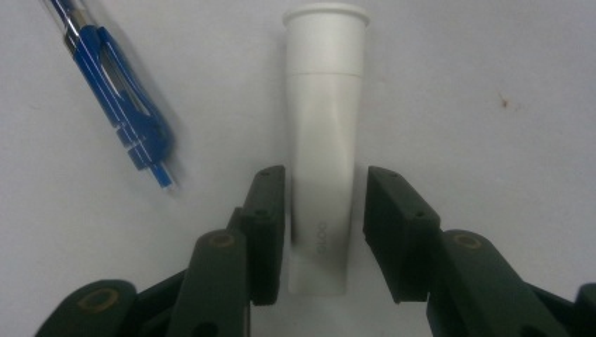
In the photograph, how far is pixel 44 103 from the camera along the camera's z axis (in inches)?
4.57

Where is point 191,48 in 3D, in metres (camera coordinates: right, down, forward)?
(-0.039, -0.044, 0.112)

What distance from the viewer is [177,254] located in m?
0.123

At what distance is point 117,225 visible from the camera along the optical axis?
0.122m

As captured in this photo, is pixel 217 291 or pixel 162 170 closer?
pixel 217 291

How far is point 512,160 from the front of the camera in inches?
4.51

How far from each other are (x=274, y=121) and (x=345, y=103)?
0.137 ft

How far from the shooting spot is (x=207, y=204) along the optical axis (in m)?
0.121

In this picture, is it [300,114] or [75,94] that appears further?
[75,94]

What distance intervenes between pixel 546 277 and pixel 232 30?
0.155 metres

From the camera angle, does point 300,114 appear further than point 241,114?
No

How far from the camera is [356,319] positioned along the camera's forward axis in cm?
12.6

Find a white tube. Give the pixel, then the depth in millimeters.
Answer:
(324, 134), 80 millimeters

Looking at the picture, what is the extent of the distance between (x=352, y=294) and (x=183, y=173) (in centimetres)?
8.3

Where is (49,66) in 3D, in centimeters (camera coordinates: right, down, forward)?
(-9.3, -3.8, 11.4)

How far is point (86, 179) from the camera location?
12.0cm

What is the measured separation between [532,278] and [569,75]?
0.259ft

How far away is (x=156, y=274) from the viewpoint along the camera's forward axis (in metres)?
0.125
